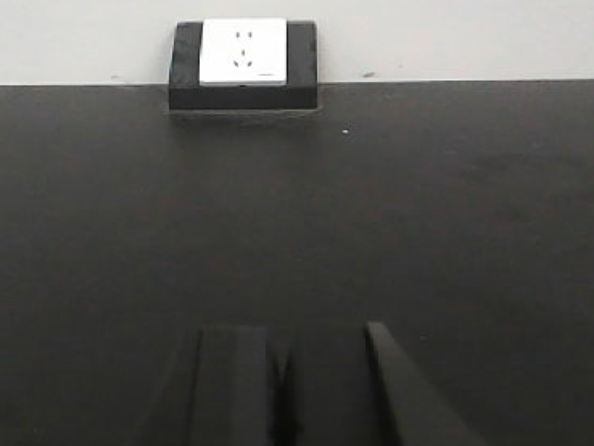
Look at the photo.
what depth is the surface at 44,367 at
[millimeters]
Its depth is about 416mm.
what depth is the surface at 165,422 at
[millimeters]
Its depth is about 93mm.
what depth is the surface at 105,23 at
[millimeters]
Its depth is about 821mm.
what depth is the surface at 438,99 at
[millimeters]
Its depth is about 791mm.
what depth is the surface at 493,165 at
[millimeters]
Its depth is about 645mm.
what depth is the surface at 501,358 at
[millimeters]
Its depth is about 421mm.
